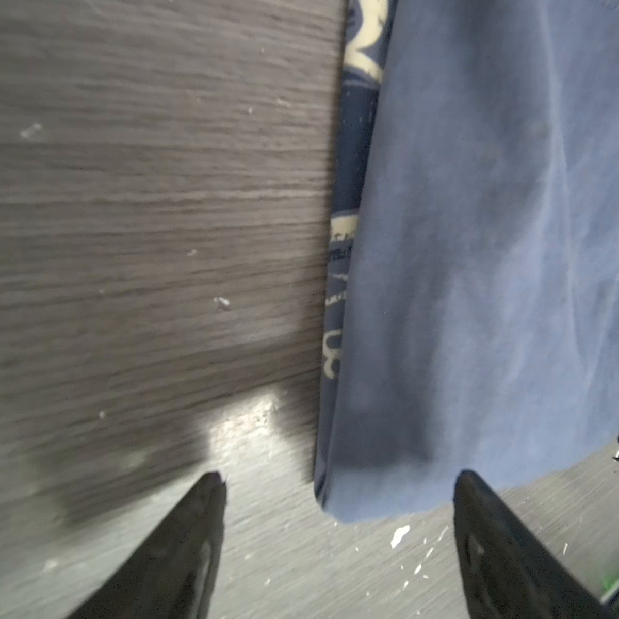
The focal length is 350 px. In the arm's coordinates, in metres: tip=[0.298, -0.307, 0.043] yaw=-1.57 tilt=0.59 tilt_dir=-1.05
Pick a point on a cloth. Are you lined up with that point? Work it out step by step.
Cloth: at (579, 132)
Where the gripper would land: (287, 443)
Offset right in the picture ≈ 0.089 m
Offset up in the picture ≈ 0.096 m
Picture right, in the arm's axes = (cos(yaw), sin(yaw)) = (cos(-1.57), sin(-1.57)) = (0.001, -1.000)
Picture up, in the arm's axes = (-sin(yaw), cos(yaw)) = (1.000, 0.001)
Move = offset right × picture right + offset up × picture up = 0.089 × (0.001, -1.000) + 0.096 × (1.000, 0.001) = (0.096, -0.089) m
New position = tip + move = (0.298, -0.307) + (0.096, -0.089) = (0.394, -0.396) m
Length of the move = √(0.096² + (-0.089)²) = 0.131 m
Lined up (within 0.02 m)? 0.131 ≥ 0.02, so no
